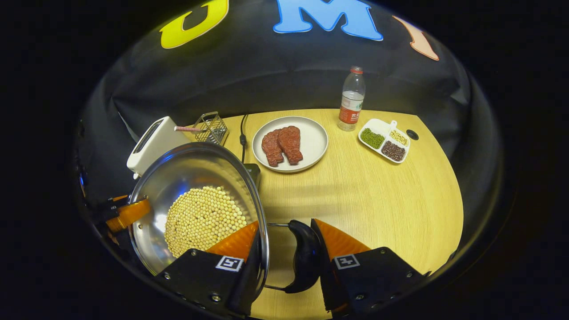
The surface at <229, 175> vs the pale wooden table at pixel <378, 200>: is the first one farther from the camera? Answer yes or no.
no
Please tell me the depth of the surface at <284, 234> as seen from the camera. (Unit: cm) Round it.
about 26 cm
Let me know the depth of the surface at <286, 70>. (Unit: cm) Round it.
about 36 cm
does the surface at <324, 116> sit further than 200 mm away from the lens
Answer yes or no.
yes
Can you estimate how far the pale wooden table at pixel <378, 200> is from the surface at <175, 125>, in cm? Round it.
about 61 cm
